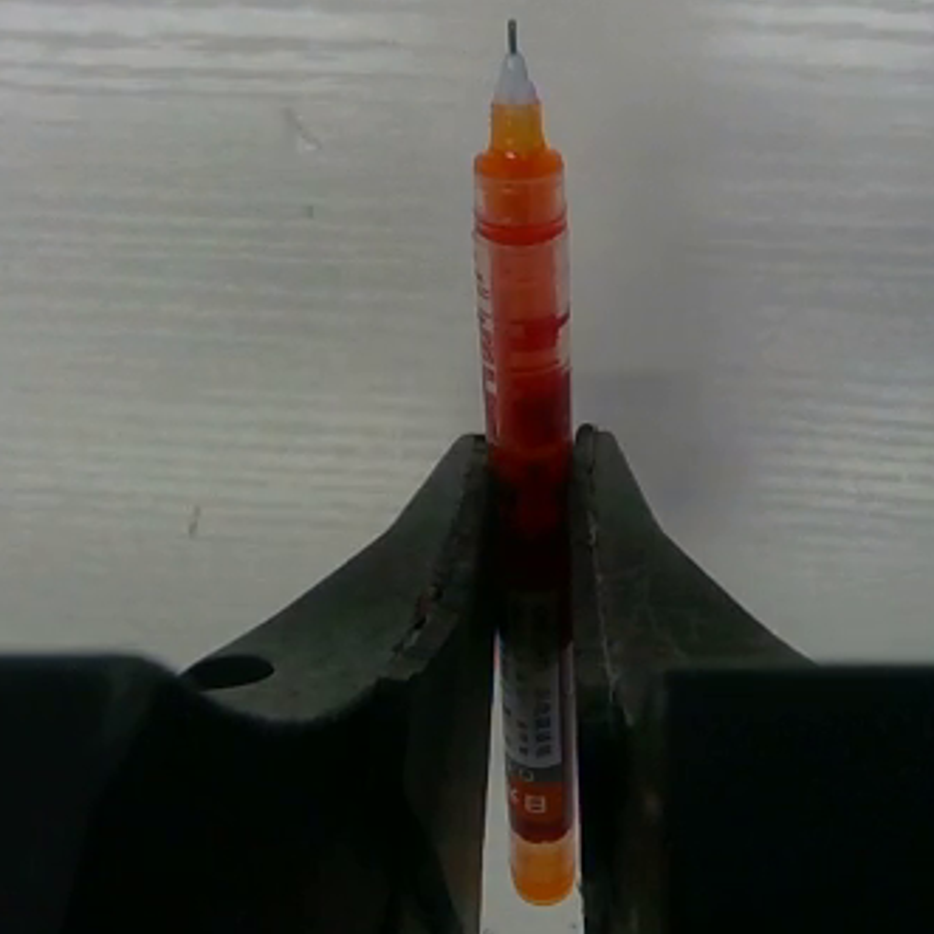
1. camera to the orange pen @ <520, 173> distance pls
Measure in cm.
11.5
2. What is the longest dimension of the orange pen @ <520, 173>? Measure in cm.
12.3
